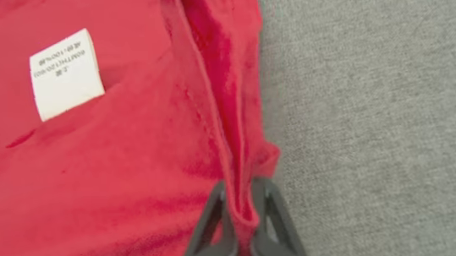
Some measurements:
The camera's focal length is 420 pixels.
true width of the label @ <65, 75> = 2.5cm
